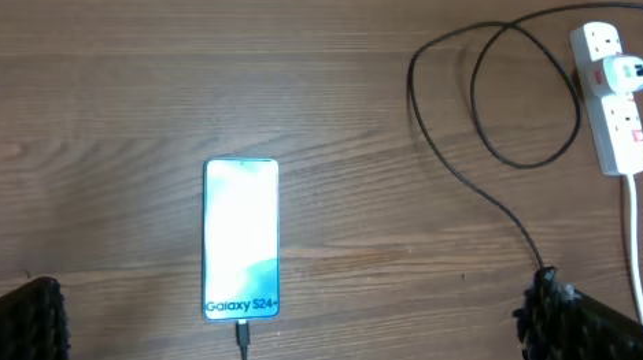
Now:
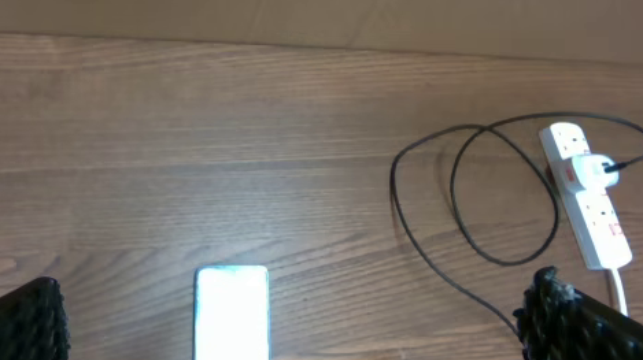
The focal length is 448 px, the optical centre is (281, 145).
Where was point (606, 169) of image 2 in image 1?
[639, 71]
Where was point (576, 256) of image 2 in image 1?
[593, 162]
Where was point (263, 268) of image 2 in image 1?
[274, 162]
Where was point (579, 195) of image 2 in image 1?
[605, 99]
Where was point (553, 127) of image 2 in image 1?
[586, 27]
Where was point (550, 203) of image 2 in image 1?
[572, 107]
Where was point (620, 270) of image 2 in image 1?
[636, 176]
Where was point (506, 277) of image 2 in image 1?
[520, 179]
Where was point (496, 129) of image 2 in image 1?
[524, 27]
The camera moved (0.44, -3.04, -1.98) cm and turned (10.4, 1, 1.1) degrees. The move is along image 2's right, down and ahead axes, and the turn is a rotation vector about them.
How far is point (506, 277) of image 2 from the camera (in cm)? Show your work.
In image 1: (520, 179)
Lens distortion: small
Corrected for the turn = (520, 179) rotated by (-10.4, -1, -1.1) degrees = (518, 257)
Disparity in y = 257 − 277 = -20 px
Pixels from centre = 257 − 145 = 112 px
Depth = (focal length × move down − pixels from centre × move ahead) / disparity = (448 × (-3.04) − 112 × (-1.98)) / (-20) = (-1361.92 − (-221.76)) / (-20) = -1140.16 / (-20) = 57.0 cm
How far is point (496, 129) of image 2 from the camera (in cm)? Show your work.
In image 1: (524, 27)
Lens distortion: small
Corrected for the turn = (524, 27) rotated by (-10.4, -1, -1.1) degrees = (505, 107)
Disparity in y = 107 − 129 = -22 px
Pixels from centre = 107 − 145 = -38 px
Depth = (focal length × move down − pixels from centre × move ahead) / disparity = (448 × (-3.04) − (-38) × (-1.98)) / (-22) = (-1361.92 − 75.24) / (-22) = -1437.16 / (-22) = 65.3 cm
